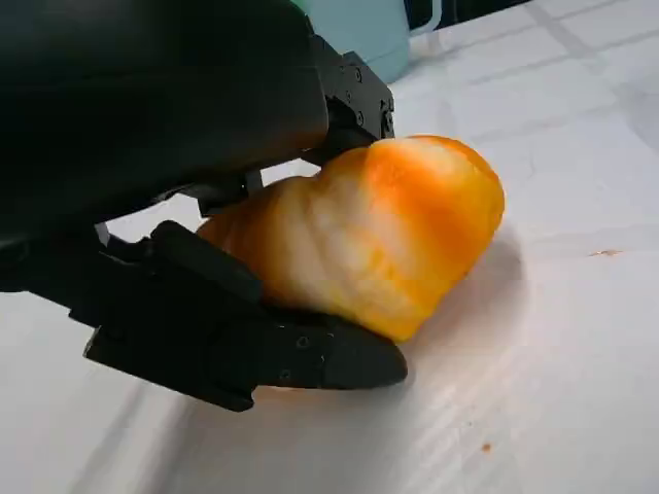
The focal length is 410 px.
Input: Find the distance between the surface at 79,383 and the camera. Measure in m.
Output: Approximately 0.182 m.
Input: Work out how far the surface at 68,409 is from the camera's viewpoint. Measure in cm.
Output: 17.0 cm from the camera.
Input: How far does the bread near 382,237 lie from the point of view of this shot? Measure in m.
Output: About 0.103 m from the camera.
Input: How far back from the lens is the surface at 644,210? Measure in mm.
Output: Looks like 141 mm.
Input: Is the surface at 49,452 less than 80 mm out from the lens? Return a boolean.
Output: false
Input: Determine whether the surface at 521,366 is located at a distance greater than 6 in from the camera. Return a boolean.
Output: false
